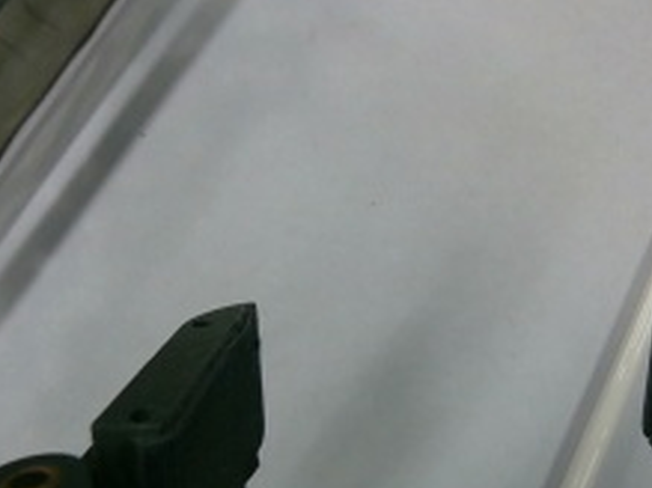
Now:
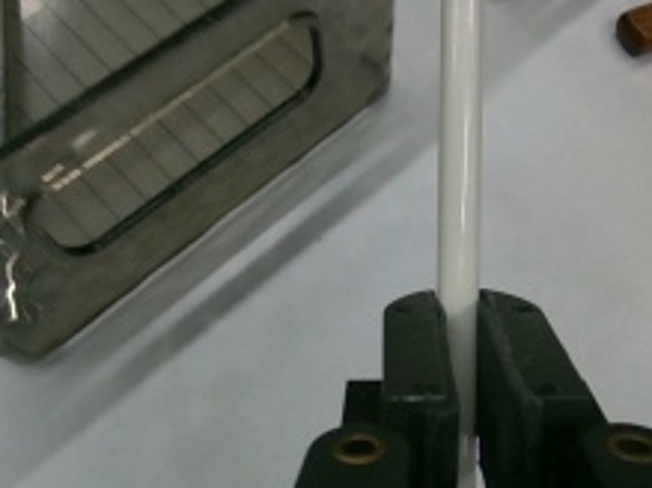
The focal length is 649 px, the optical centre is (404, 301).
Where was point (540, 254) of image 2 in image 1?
[415, 93]
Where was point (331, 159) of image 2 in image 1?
[134, 23]
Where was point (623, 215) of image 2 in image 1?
[514, 17]
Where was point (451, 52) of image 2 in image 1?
out of view
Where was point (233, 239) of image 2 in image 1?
[40, 156]
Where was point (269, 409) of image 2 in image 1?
[130, 350]
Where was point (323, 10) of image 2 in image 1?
out of view
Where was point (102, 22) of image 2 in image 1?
out of view
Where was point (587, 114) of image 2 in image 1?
out of view
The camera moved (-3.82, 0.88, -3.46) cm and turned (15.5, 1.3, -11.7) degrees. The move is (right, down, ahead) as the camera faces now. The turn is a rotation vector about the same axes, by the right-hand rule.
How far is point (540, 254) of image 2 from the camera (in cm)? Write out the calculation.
Same point in image 1: (415, 93)
Lens distortion: small
Corrected for the turn = (415, 93) rotated by (-15.5, -1.3, 11.7) degrees = (423, 279)
Shift in x = 423 − 540 = -117 px
Pixels from centre = 423 − 404 = 19 px
Depth = (focal length × move right − pixels from centre × move ahead) / shift = (649 × (-3.82) − 19 × (-3.46)) / (-117) = (-2479.18 − (-65.74)) / (-117) = -2413.44 / (-117) = 20.6 cm
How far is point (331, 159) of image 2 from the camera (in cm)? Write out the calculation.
Same point in image 1: (134, 23)
Lens distortion: small
Corrected for the turn = (134, 23) rotated by (-15.5, -1.3, 11.7) degrees = (180, 166)
Shift in x = 180 − 331 = -151 px
Pixels from centre = 180 − 404 = -224 px
Depth = (focal length × move right − pixels from centre × move ahead) / shift = (649 × (-3.82) − (-224) × (-3.46)) / (-151) = (-2479.18 − 775.04) / (-151) = -3254.22 / (-151) = 21.6 cm
